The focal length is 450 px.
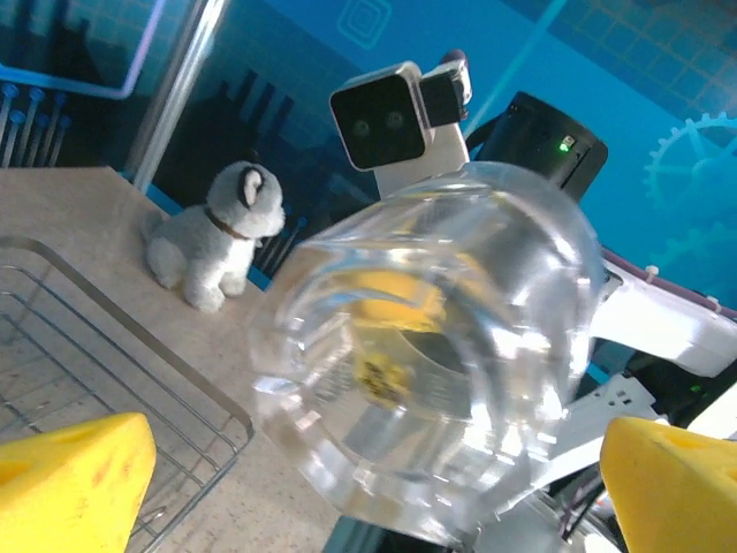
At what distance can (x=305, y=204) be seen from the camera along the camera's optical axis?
0.82m

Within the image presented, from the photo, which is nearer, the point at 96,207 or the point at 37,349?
the point at 37,349

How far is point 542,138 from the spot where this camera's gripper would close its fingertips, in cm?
22.7

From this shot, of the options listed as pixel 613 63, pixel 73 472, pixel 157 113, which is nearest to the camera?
pixel 73 472

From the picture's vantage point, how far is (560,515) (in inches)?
18.63

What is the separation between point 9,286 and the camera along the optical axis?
20.32 inches

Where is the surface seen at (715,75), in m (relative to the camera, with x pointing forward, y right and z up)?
(0.589, 0.461, 0.266)

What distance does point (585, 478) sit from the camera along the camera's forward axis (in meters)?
0.46

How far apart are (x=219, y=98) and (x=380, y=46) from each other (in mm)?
320

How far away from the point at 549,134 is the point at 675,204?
0.51 meters

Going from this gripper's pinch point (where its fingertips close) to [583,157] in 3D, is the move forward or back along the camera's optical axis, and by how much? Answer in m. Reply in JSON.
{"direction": "forward", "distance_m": 0.175}

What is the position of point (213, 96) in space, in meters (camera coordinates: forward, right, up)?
(0.832, -0.289, 0.335)

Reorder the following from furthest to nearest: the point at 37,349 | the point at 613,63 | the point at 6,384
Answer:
the point at 613,63 > the point at 37,349 > the point at 6,384

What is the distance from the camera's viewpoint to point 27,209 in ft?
2.07

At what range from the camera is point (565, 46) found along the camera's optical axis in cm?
63.5

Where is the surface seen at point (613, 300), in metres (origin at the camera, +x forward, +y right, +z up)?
(0.364, 0.200, -0.020)

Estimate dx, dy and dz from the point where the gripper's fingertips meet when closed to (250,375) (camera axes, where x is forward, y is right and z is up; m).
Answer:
(0.531, -0.166, -0.104)

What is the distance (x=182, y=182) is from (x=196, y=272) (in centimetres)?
33.3

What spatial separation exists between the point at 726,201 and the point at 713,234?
1.88 inches

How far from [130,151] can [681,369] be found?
943mm

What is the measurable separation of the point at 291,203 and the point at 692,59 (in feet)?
2.10

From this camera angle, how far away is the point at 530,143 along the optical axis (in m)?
0.26

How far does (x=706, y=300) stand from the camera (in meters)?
0.40

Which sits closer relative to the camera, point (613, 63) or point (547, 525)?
point (547, 525)

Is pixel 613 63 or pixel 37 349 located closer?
pixel 37 349

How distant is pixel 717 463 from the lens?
0.07 metres

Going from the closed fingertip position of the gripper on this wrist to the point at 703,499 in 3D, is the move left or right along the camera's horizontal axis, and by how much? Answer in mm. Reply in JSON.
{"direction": "right", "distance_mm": 48}
